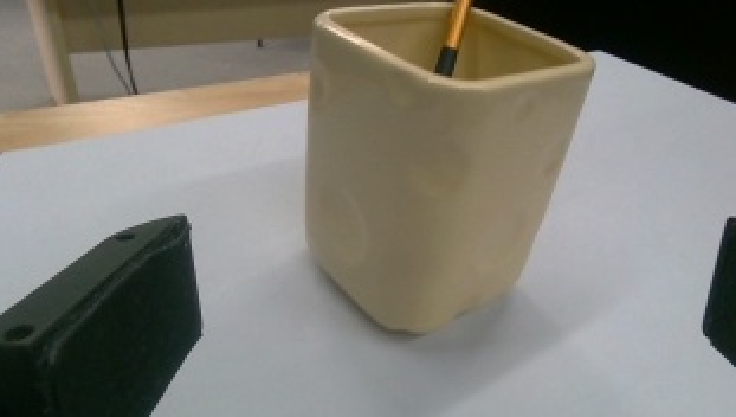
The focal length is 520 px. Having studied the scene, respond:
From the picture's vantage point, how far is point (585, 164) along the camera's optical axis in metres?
0.363

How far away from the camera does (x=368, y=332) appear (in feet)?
0.703

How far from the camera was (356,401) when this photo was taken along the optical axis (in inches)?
7.35

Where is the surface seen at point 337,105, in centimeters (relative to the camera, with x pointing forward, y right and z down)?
(18.4, -1.0, -3.6)

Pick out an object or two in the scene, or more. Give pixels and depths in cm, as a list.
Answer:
- cup (434, 169): 16.1 cm
- brush (460, 10): 21.9 cm

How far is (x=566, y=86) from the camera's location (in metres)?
0.169

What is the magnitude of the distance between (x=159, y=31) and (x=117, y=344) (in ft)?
5.220

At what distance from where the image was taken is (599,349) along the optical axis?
0.217 meters

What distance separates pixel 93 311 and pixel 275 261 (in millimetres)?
183

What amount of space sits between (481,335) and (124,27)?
146.6 cm

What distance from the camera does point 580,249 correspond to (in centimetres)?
27.6

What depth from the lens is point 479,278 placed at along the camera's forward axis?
205mm

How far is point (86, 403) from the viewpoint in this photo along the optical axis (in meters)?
0.063

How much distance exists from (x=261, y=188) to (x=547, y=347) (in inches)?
6.89

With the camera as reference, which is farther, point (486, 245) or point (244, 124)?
point (244, 124)

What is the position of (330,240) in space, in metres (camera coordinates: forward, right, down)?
(0.217, -0.016, 0.014)

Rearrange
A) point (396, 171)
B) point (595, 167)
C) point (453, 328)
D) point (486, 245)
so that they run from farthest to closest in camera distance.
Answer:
point (595, 167) > point (453, 328) > point (486, 245) > point (396, 171)

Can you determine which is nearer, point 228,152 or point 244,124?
point 228,152
